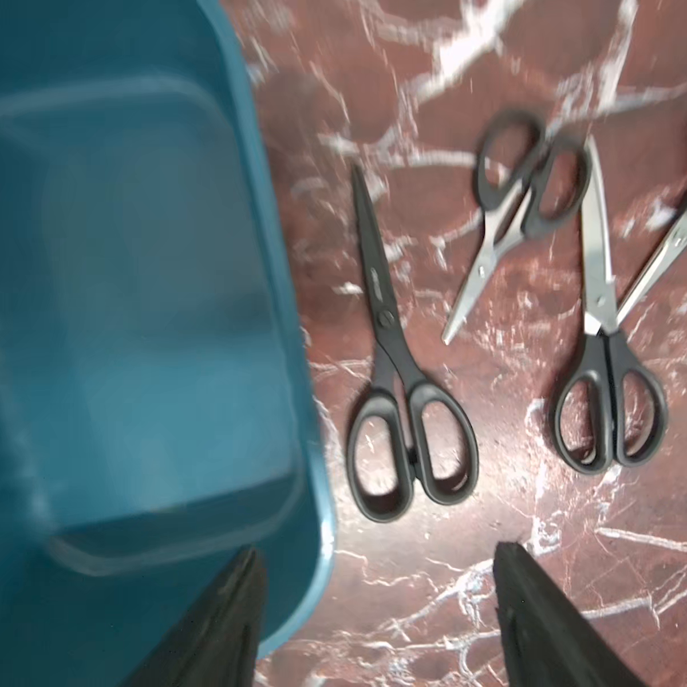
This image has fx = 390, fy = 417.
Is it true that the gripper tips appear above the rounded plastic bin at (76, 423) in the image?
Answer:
No.
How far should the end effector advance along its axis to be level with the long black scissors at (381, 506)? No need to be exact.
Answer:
Along the gripper's pointing direction, the long black scissors at (381, 506) lies ahead of the fingertips by 0.09 m.
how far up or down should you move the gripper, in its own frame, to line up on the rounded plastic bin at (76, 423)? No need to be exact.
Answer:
In the tool frame, the vertical correction needed to align with the rounded plastic bin at (76, 423) is 0.03 m down.
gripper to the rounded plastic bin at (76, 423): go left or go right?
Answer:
The rounded plastic bin at (76, 423) is positioned to the gripper's left.
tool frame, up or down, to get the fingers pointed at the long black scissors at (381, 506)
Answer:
For pointing at the long black scissors at (381, 506), the required vertical shift in the end effector's frame is down.
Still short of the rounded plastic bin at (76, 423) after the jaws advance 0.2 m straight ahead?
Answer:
no
